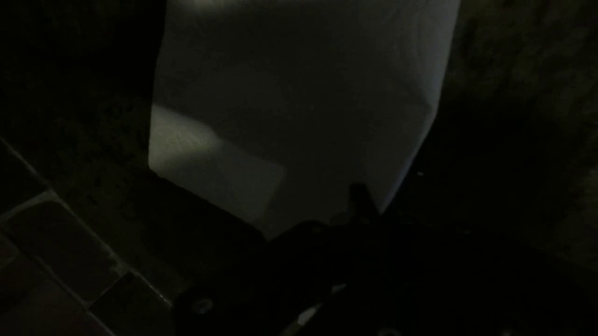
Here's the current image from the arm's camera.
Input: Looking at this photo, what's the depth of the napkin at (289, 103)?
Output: Roughly 16.9 cm
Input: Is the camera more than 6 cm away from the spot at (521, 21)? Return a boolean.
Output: True
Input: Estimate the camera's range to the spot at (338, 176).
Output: Roughly 17.6 cm
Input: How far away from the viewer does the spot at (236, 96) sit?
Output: Roughly 17.9 cm
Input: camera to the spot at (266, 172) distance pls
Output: Roughly 19.7 cm
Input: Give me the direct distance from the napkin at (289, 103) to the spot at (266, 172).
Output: Roughly 4.7 cm
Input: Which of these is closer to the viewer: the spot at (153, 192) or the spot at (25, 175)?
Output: The spot at (153, 192)
